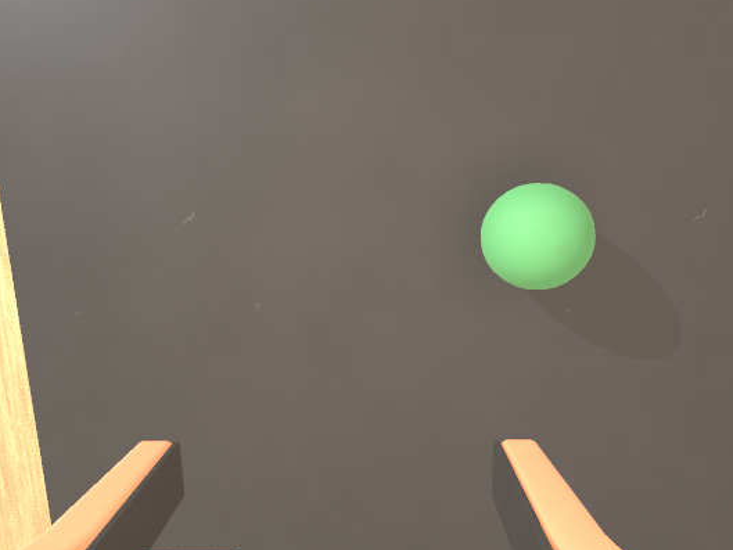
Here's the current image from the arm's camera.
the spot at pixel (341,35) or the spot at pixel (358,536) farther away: spot at pixel (358,536)
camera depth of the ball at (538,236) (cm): 18.6
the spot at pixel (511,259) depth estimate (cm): 19.6
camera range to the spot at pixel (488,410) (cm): 26.6
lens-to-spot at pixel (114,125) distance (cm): 23.4
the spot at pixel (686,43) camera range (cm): 21.6
